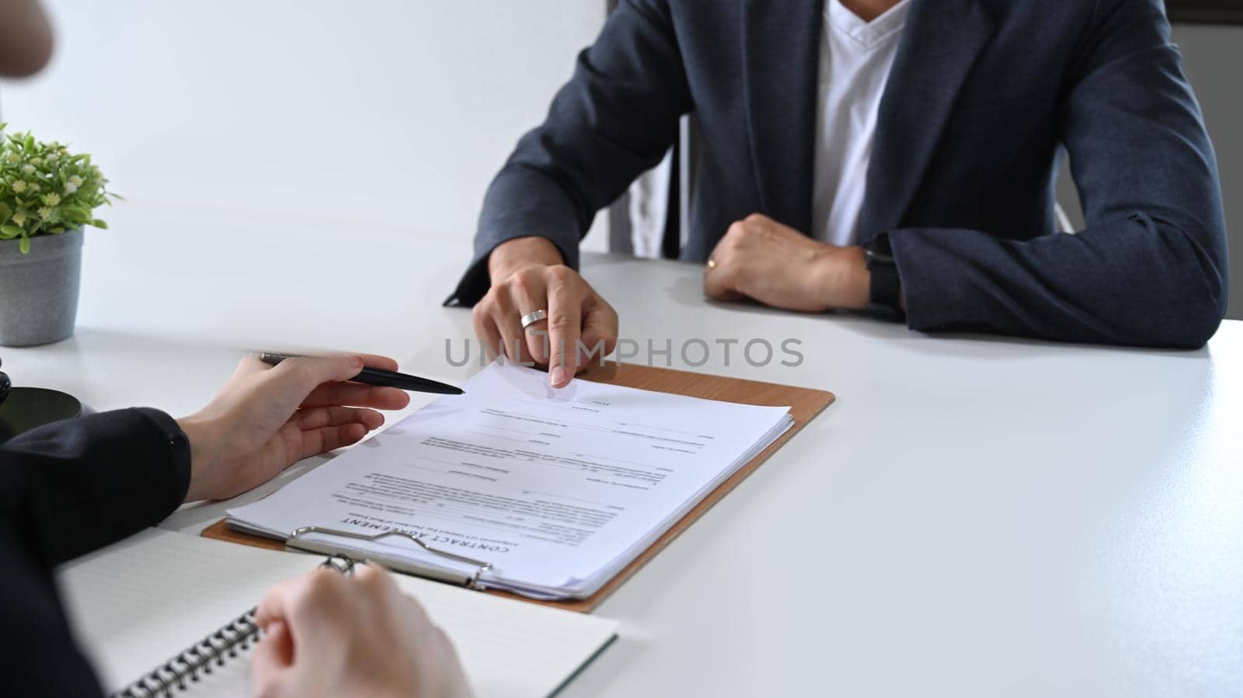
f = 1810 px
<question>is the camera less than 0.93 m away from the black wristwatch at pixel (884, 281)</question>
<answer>No</answer>
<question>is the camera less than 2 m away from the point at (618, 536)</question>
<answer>Yes</answer>
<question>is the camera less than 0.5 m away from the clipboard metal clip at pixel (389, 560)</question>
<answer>No</answer>
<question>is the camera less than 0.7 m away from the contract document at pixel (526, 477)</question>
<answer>No</answer>
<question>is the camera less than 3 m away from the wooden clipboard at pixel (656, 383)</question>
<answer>Yes</answer>
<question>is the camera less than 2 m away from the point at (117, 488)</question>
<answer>Yes</answer>
